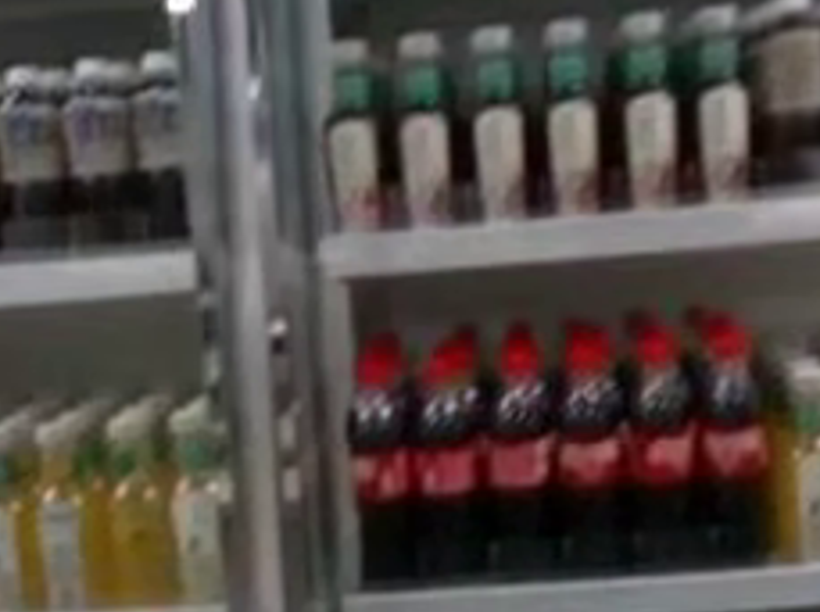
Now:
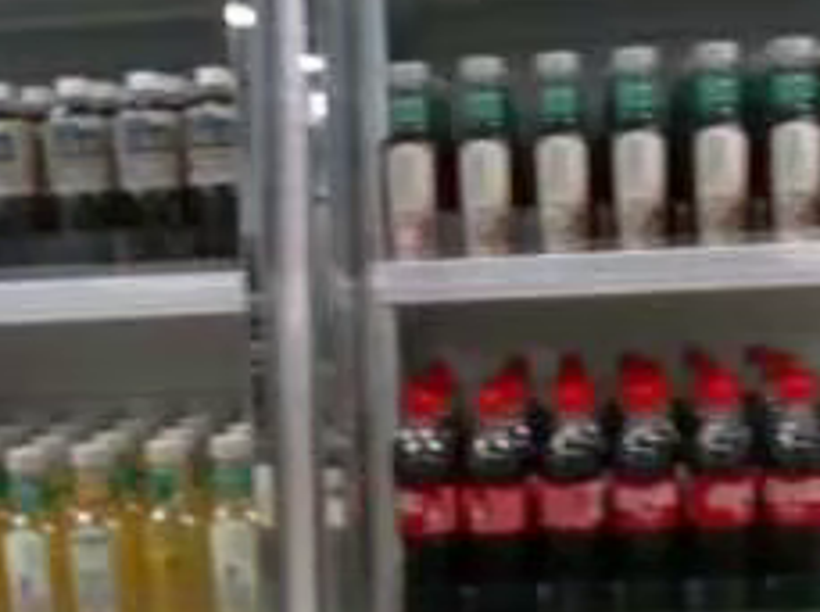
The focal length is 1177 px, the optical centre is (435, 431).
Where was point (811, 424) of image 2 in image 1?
[746, 379]
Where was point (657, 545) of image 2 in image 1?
[601, 501]
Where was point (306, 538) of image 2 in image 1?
[267, 508]
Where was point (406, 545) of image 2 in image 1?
[362, 510]
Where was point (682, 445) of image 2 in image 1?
[624, 404]
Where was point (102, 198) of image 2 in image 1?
[53, 184]
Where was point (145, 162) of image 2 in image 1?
[95, 148]
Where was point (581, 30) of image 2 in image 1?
[514, 6]
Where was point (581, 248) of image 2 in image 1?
[521, 217]
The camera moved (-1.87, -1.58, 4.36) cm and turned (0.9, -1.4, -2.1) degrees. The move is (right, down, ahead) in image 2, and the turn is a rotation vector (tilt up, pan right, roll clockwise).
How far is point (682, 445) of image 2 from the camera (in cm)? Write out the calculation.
In image 1: (624, 404)
Lens distortion: small
Without the rotation = (624, 404) rotated by (-0.9, 1.4, 2.1) degrees = (654, 430)
Disparity in x = 654 - 682 = -28 px
Pixels from centre = 654 - 435 = 219 px
Depth = (focal length · move right - pixels from centre · move ahead) / disparity = (1177 · (-1.87) - 219 · 4.36) / (-28) = (-2200.99 - 954.84) / (-28) = -3155.83 / (-28) = 112.7 cm
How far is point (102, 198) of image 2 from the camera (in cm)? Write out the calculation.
In image 1: (53, 184)
Lens distortion: small
Without the rotation = (53, 184) rotated by (-0.9, 1.4, 2.1) degrees = (95, 192)
Disparity in x = 95 - 102 = -7 px, too small to triangulate
Depth ≈ 118.6 cm
